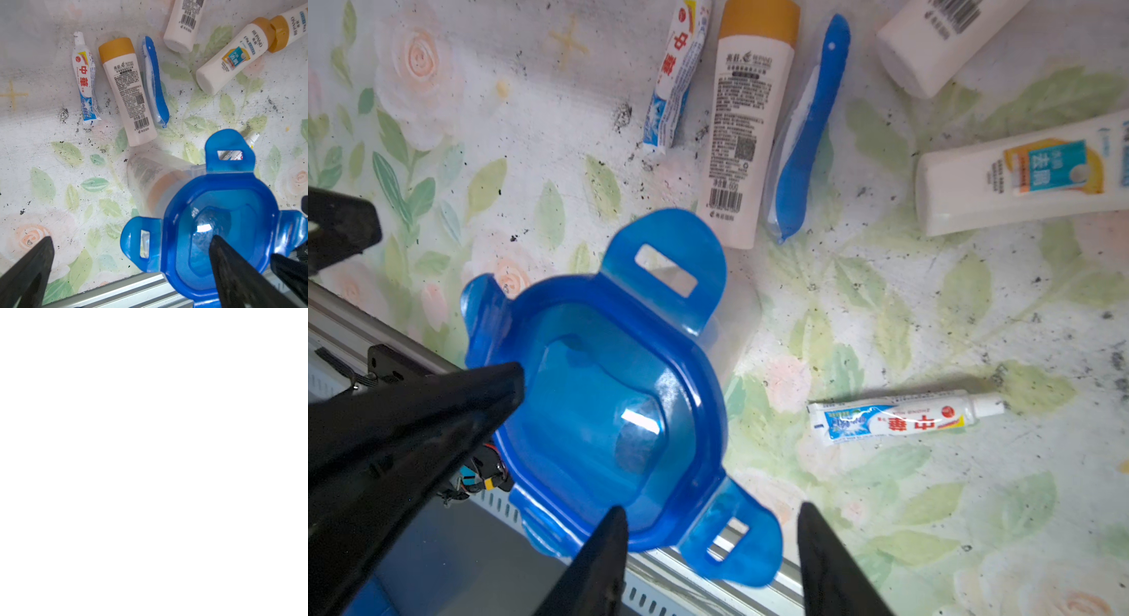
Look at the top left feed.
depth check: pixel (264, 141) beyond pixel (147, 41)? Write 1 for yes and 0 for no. 1
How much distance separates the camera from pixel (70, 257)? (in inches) 9.3
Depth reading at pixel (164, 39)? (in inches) 8.4
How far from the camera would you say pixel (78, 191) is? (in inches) 8.8
